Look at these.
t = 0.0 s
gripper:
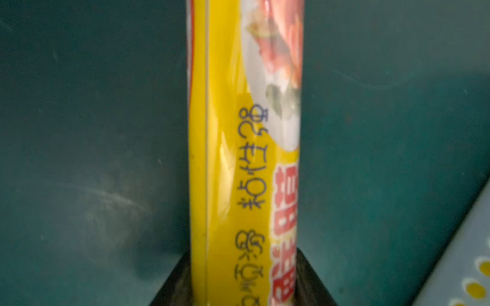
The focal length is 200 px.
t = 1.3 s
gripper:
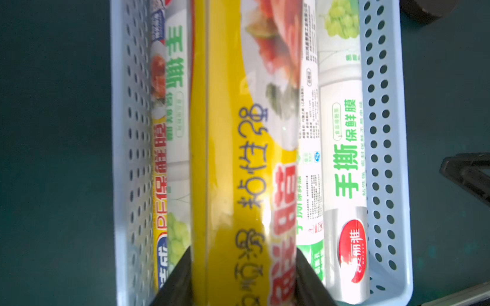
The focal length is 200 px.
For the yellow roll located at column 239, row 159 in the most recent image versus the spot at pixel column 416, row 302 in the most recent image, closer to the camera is the yellow roll located at column 239, row 159 in the most recent image.
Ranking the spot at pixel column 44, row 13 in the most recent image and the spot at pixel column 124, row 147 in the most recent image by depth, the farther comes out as the spot at pixel column 44, row 13 in the most recent image.
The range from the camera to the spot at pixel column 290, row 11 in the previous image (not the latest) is 61 millimetres.
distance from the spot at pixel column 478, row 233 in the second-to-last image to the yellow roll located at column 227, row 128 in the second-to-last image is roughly 181 millimetres
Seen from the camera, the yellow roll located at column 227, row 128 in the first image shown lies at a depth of 61 millimetres.
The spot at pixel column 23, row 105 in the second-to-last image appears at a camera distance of 77 millimetres.
